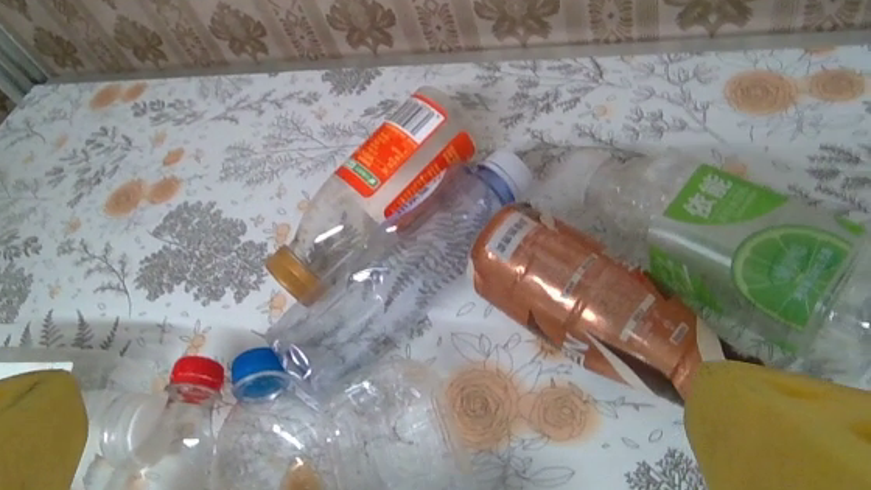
Which would survive longer if the image were gradually cropped from the left: the orange-labelled bottle @ (x=395, y=156) or the copper-tinted bottle @ (x=584, y=296)?
the copper-tinted bottle
From the camera's view, which side of the copper-tinted bottle @ (x=584, y=296) faces away from the green-labelled bottle @ (x=747, y=251), right or left, so a sideways reach there won't hit the green-labelled bottle @ (x=747, y=251)?
left
If you nudge a selection box from the orange-labelled bottle @ (x=395, y=156) to the green-labelled bottle @ (x=747, y=251) on this image using arrow keys, do you press left or right?
right
